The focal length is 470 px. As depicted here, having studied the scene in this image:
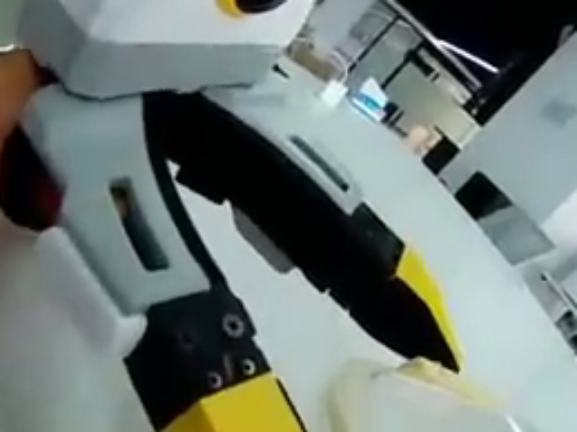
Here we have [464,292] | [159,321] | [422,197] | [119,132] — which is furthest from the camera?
[422,197]

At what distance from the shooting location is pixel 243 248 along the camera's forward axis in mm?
326

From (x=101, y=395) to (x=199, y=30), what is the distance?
13.2cm

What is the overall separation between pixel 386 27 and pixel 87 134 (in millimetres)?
6466

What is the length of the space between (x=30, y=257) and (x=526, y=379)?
0.56 meters

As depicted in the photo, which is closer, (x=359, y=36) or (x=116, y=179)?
(x=116, y=179)

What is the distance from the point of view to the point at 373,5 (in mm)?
5845

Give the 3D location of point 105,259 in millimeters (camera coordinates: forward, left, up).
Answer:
(98, 40, -8)

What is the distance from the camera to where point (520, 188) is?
10.164 feet

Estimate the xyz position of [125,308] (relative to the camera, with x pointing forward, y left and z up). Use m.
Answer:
(0.096, 0.035, -0.019)

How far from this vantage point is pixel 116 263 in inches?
3.91

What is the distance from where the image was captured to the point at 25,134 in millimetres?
113

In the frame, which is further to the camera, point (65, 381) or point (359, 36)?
point (359, 36)

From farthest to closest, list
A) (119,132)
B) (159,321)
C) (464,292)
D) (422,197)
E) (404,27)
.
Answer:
1. (404,27)
2. (422,197)
3. (464,292)
4. (119,132)
5. (159,321)

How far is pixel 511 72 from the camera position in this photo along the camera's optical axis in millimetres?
3883

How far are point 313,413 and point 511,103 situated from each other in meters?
3.98

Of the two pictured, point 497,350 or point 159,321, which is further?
point 497,350

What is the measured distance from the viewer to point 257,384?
0.10 m

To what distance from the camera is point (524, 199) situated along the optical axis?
302.0cm

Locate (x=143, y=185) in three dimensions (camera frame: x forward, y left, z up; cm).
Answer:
(11.4, 3.6, 0.9)

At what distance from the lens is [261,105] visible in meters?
0.17

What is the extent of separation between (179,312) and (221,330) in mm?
10

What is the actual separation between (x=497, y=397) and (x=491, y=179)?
3264 mm
